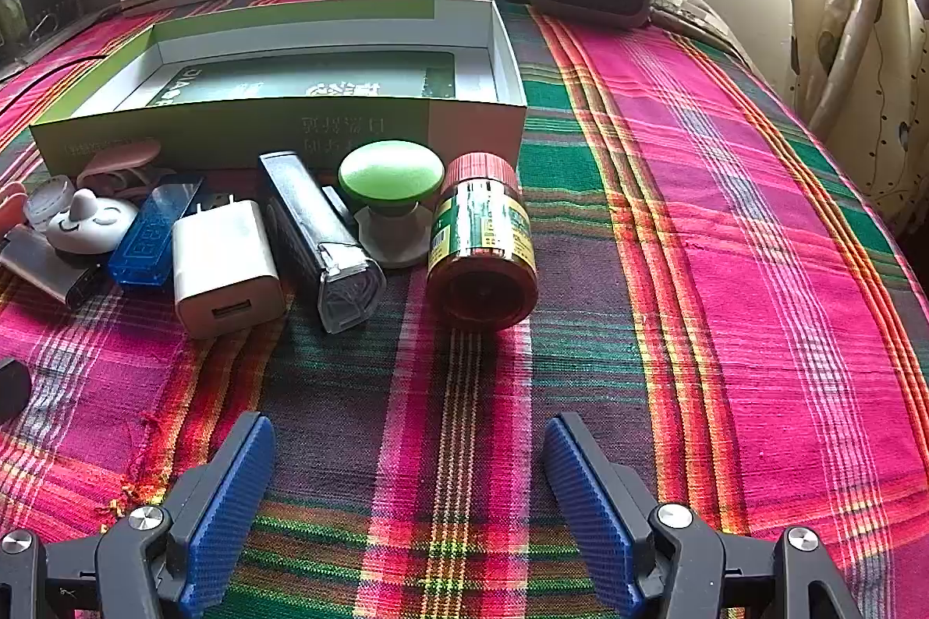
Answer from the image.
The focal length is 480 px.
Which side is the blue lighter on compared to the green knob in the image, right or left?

left

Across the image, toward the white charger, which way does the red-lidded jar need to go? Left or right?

left

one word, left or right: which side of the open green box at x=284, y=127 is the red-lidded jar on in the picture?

right

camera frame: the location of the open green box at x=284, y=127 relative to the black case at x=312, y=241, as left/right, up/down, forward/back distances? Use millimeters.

left: 23, then up: 53, then forward: 50

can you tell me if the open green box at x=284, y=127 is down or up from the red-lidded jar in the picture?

up

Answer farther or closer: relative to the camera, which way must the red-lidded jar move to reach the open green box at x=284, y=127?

farther

